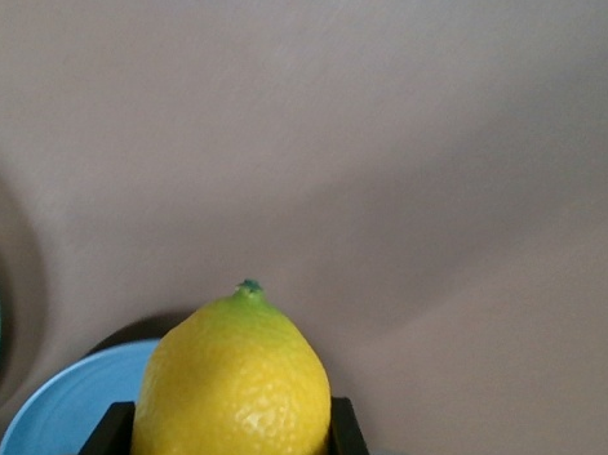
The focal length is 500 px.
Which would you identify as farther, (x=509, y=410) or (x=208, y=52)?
(x=509, y=410)

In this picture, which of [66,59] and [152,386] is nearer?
[152,386]

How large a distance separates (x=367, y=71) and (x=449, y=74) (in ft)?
0.131

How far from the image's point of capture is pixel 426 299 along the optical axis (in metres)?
0.271

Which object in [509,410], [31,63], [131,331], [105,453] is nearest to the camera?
[105,453]

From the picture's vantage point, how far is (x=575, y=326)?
28.2 centimetres

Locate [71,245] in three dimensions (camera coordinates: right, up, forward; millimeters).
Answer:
(-119, -9, 247)

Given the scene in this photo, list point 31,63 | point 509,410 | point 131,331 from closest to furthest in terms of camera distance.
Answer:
point 31,63, point 131,331, point 509,410

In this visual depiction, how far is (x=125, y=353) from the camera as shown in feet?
0.805

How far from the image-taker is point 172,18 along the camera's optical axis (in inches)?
9.04

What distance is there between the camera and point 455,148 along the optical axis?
25.5 centimetres

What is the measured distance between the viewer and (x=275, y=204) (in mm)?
252

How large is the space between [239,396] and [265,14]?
0.586 feet

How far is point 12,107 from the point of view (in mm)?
231

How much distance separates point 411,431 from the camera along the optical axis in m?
0.288

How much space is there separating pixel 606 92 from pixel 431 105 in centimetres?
8.6

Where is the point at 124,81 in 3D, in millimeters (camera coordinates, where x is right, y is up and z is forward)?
(-86, 70, 233)

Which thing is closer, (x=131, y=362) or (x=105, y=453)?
(x=105, y=453)

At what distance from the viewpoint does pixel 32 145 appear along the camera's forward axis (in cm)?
23.5

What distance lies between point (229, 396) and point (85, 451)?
3.8cm

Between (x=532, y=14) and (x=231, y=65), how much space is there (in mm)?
144

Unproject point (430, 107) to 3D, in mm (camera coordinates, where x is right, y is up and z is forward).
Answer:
(61, 58, 249)

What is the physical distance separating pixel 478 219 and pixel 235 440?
18.7 cm
